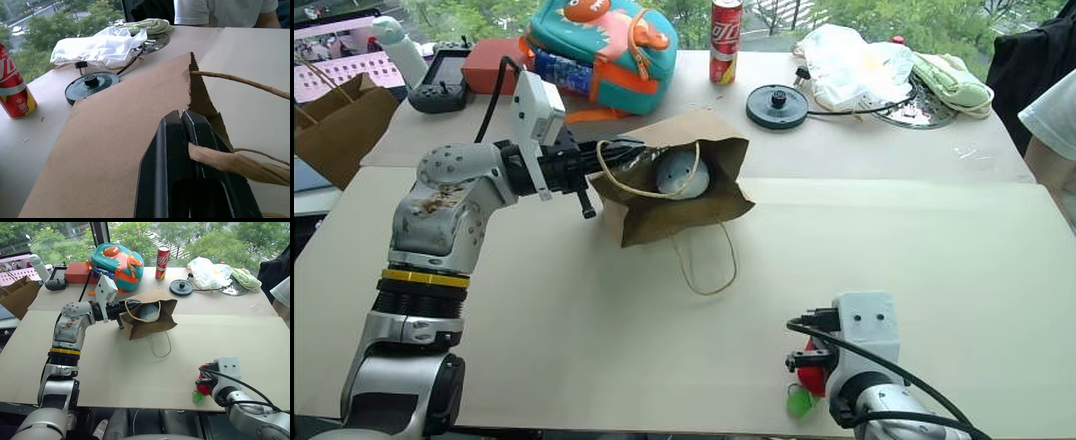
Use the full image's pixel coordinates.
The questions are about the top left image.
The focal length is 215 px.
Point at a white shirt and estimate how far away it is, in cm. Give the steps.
Pixel: (223, 0)
Opposite edges: (174, 2), (278, 2)
Span in the image = 278 - 174 = 104 px
Real span ≈ 44.0 cm
Distance from the camera = focal length · real span / span in the image = 215 · 44.0 / 104 = 91.0 cm
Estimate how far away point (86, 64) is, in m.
0.53
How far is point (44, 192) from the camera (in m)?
0.15
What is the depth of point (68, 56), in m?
0.58
